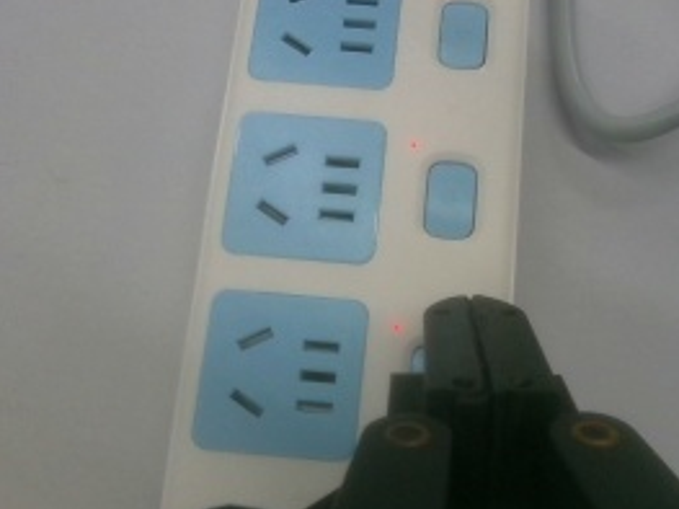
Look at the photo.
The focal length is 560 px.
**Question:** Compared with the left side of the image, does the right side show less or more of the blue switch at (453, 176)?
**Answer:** More

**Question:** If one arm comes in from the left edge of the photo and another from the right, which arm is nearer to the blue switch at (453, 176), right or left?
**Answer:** Right

